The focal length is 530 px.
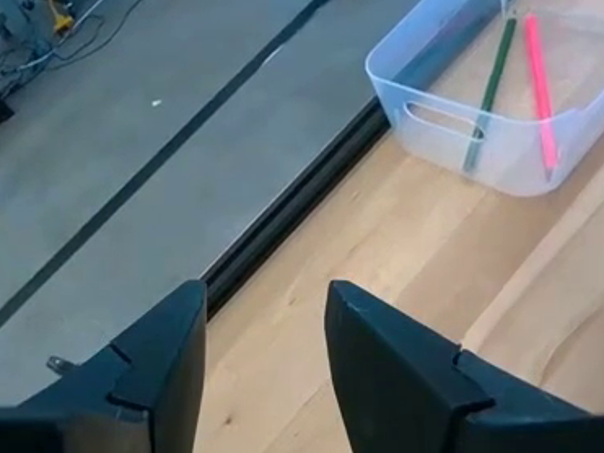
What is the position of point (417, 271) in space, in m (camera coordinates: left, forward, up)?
(-0.076, 0.375, -0.030)

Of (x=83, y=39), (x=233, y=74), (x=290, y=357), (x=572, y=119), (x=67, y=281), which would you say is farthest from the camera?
(x=83, y=39)

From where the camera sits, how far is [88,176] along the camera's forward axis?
2.015m

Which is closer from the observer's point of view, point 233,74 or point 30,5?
point 233,74

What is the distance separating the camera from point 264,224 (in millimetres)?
414

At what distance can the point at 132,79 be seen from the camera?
2313mm

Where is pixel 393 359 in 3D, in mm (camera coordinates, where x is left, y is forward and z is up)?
(-12, 75, -18)

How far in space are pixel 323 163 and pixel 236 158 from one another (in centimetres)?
142.1

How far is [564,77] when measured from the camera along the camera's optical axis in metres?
0.431

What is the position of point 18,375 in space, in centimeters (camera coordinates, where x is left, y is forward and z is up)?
(88.9, 154.6, -47.1)

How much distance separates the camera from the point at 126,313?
1568mm

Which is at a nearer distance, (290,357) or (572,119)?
(572,119)

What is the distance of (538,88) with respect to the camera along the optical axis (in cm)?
42.9

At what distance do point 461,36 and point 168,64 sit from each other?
6.712 feet

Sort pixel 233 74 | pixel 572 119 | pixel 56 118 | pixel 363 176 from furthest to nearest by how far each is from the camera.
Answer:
pixel 56 118, pixel 233 74, pixel 363 176, pixel 572 119

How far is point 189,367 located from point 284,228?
1.111 feet

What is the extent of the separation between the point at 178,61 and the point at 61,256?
102.4 cm

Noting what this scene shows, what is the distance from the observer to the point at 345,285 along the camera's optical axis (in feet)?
0.340

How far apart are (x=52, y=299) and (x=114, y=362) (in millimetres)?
1835

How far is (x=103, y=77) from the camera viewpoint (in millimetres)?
2409

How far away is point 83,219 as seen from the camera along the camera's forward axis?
1.872m

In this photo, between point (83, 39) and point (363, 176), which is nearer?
point (363, 176)

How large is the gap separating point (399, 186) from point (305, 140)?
4.546 feet
